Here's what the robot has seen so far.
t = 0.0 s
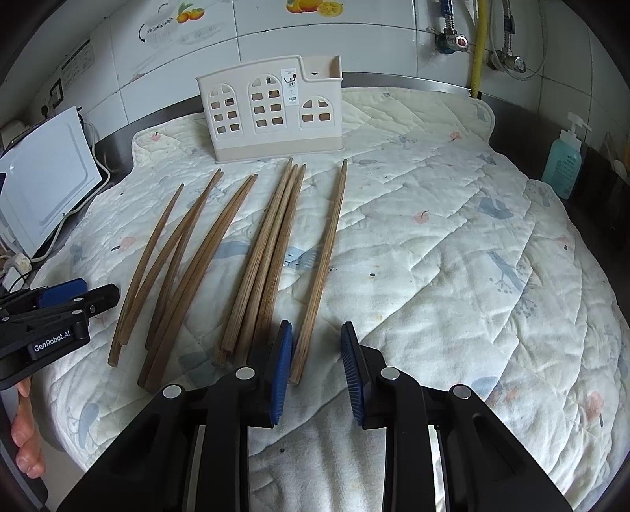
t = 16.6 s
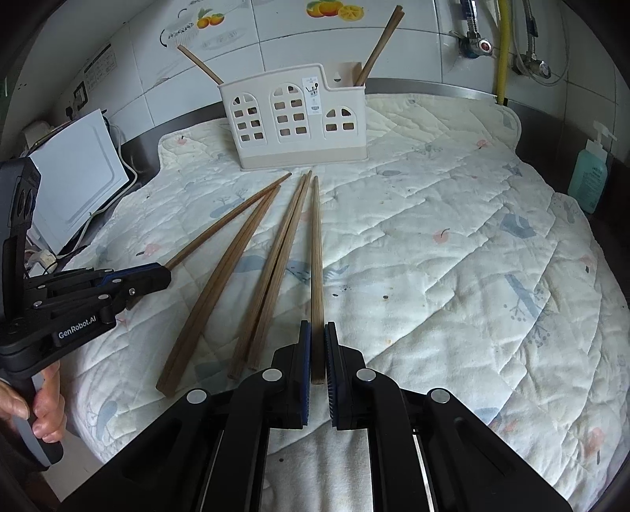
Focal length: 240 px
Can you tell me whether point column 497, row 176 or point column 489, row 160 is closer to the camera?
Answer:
Point column 497, row 176 is the nearer one.
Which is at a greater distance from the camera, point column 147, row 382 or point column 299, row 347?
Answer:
That's point column 147, row 382.
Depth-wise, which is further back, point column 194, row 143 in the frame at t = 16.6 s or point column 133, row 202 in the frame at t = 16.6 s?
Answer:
That would be point column 194, row 143 in the frame at t = 16.6 s.
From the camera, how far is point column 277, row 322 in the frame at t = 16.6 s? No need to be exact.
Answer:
It's roughly 151mm from the lens.
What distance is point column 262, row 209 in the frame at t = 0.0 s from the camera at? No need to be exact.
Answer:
Roughly 218mm from the viewpoint.
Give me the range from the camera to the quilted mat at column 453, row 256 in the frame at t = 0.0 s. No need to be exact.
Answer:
Estimated at 155mm.
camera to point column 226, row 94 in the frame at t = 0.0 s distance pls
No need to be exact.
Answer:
It's about 242mm away.
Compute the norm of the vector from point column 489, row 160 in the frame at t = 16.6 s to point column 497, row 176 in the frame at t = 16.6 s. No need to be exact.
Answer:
About 68mm.
